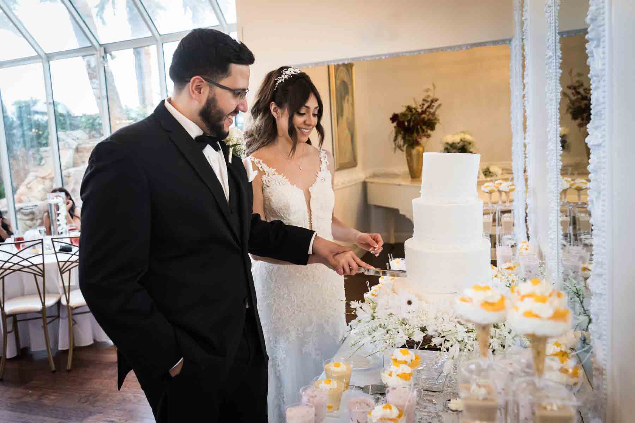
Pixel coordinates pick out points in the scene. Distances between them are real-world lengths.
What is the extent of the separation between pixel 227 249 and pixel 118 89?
627 cm

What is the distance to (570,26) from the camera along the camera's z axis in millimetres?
1564

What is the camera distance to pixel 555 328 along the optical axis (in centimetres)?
97

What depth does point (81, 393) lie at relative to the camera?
379 cm

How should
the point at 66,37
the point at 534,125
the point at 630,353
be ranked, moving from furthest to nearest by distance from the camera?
1. the point at 66,37
2. the point at 534,125
3. the point at 630,353

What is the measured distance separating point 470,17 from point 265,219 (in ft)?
8.56

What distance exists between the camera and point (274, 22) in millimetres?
4703

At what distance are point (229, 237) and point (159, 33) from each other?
5.90 meters

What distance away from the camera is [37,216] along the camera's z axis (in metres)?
7.56

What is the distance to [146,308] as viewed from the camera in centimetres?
142

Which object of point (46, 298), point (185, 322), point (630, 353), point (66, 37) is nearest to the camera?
point (630, 353)

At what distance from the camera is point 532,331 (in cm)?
99

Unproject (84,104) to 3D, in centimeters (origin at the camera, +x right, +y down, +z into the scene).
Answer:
(-331, -153, 720)

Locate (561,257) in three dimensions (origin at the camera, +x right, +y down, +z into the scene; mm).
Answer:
(895, 168, 1860)

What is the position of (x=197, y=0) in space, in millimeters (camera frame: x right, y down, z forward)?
(-1493, -2616, 6273)

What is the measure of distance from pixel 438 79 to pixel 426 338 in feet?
9.80

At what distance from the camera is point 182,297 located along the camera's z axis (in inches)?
59.6

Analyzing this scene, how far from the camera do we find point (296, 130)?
2527 millimetres

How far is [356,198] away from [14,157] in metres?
5.61

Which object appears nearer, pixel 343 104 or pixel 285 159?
pixel 285 159

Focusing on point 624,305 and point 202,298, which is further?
point 202,298

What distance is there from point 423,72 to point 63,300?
3825 millimetres

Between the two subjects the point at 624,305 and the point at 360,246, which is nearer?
the point at 624,305
